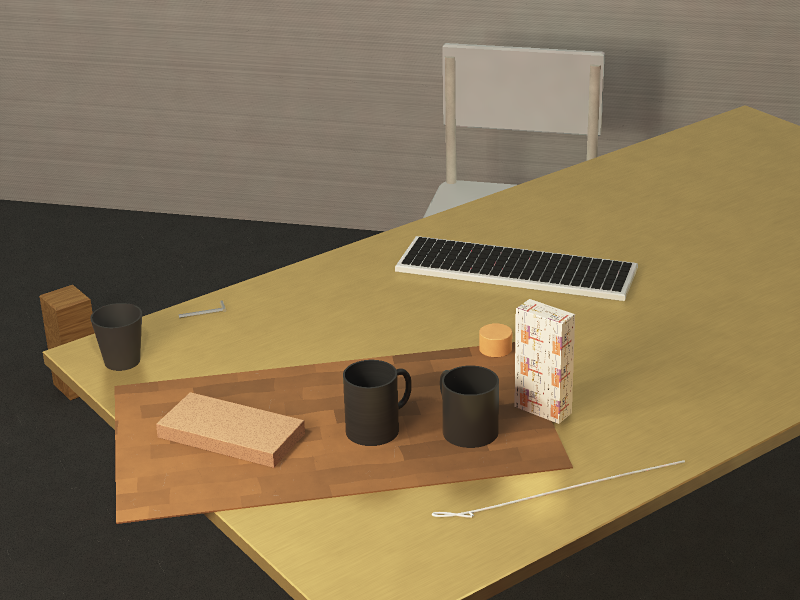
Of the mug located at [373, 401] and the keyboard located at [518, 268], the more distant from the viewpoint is the keyboard.
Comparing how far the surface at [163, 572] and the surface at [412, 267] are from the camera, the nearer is the surface at [412, 267].
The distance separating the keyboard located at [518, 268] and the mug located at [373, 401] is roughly 0.6 metres.
